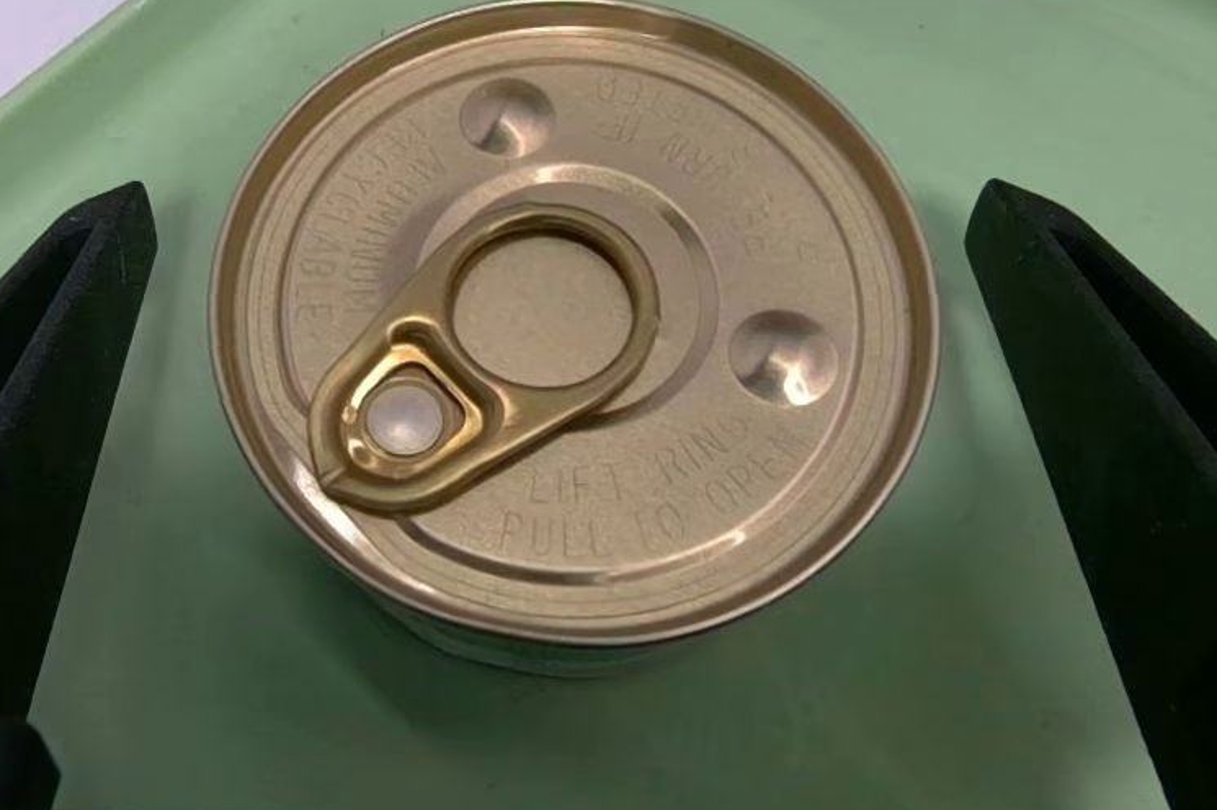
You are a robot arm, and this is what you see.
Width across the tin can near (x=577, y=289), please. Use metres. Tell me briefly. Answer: Around 0.065 m, I'd say.
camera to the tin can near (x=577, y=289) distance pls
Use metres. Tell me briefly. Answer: 0.099 m from the camera.
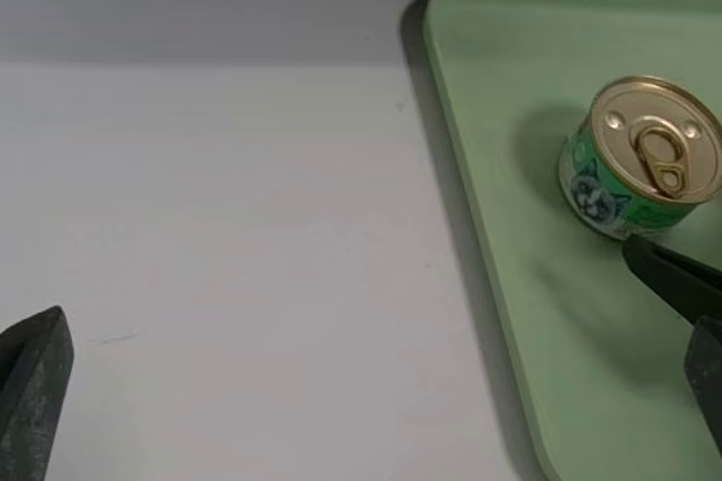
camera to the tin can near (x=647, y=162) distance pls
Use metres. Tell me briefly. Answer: 0.340 m from the camera.
